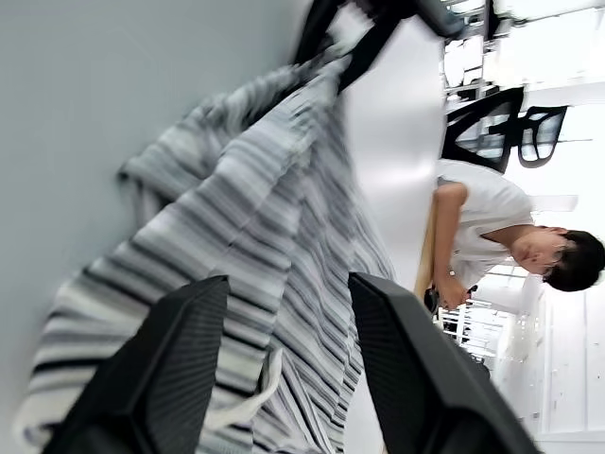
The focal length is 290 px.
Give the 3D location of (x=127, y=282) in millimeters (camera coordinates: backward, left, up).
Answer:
(-110, 66, -13)

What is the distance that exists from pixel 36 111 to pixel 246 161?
74 mm

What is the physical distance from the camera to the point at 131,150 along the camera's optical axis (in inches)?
4.42

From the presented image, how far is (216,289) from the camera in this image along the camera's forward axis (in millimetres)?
90

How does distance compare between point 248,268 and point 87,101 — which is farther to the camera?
point 248,268

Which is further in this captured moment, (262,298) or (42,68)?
(262,298)

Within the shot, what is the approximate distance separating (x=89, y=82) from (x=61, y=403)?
11.0 centimetres

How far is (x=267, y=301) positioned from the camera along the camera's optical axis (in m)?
0.151

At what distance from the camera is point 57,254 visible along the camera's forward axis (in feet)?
0.316

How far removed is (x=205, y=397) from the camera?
0.082 meters

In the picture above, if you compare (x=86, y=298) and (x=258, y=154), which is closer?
(x=86, y=298)

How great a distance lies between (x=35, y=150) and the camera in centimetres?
8.9

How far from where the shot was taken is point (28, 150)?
3.44 inches

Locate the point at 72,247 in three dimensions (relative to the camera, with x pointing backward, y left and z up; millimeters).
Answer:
(-100, 79, 0)

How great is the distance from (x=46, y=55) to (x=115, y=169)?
0.038 m

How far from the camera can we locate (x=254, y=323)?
147 mm

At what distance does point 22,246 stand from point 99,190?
0.029 m

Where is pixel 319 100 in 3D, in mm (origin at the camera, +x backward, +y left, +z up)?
(-184, -12, 94)

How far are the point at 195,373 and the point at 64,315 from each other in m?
0.059

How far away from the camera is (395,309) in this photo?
7.0cm

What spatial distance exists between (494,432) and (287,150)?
0.143 m
